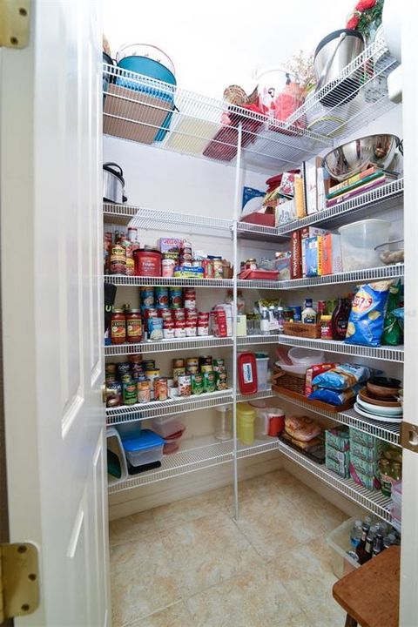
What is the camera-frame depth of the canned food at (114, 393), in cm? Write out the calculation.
Edges: (111, 382), (113, 407)
Physical size across the line of sight ≈ 13.3 cm
Size in the image = √((113 - 111)² + (407 - 382)²) = 25 px
Focal length ≈ 260 px
Depth = focal length · physical size / size in the image = 260 · 13.3 / 25 = 138.3 cm
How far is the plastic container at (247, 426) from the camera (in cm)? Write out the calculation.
Edges: (245, 402), (245, 445)
Physical size across the line of sight ≈ 29.4 cm
Size in the image = 445 - 402 = 43 px
Depth = focal length · physical size / size in the image = 260 · 29.4 / 43 = 177.8 cm
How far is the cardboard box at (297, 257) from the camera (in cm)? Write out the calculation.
Edges: (295, 230), (296, 278)
Physical size across the line of sight ≈ 29.9 cm
Size in the image = √((296 - 295)² + (278 - 230)²) = 48 px
Depth = focal length · physical size / size in the image = 260 · 29.9 / 48 = 162.0 cm
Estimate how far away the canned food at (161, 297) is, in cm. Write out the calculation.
Edges: (161, 286), (162, 309)
Physical size across the line of sight ≈ 14.0 cm
Size in the image = √((162 - 161)² + (309 - 286)²) = 23 px
Depth = focal length · physical size / size in the image = 260 · 14.0 / 23 = 158.3 cm
